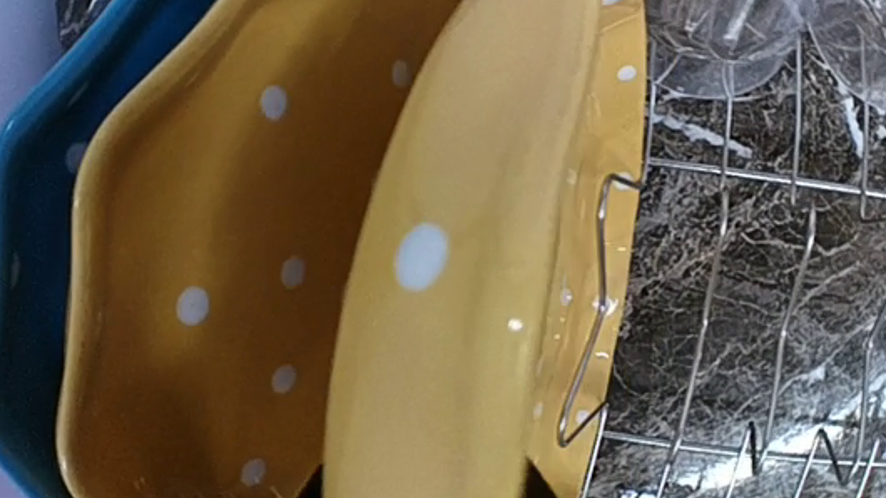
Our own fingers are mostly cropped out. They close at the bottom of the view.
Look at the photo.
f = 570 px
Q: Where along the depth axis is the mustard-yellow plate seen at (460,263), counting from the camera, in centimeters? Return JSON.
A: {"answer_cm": 7.2}
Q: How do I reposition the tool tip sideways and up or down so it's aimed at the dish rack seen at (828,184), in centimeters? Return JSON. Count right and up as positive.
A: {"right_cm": 17.5, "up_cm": 0.4}
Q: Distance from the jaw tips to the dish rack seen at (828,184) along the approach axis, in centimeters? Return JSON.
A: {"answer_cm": 12.1}
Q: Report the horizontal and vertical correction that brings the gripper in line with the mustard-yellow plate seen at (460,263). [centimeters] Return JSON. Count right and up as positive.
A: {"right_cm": 0.4, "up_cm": 4.8}
